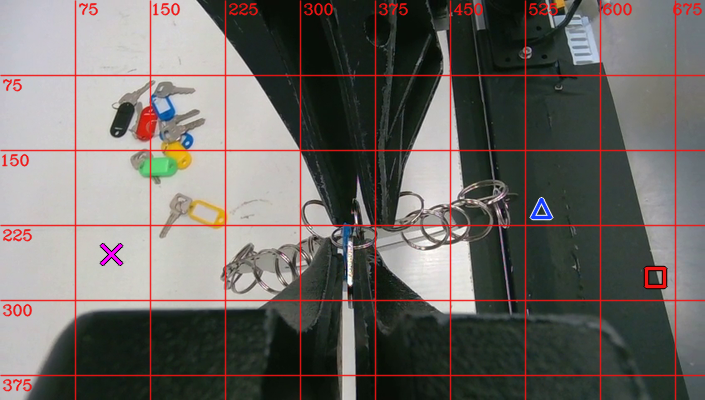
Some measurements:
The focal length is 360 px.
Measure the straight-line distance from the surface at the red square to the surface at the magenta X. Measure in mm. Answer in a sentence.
The Euclidean distance from the surface at the red square to the surface at the magenta X measures 552 mm.
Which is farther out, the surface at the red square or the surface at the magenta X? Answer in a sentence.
Depth comparison of the surface at the red square and the surface at the magenta X: the farther is the surface at the magenta X.
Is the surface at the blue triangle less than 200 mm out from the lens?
no
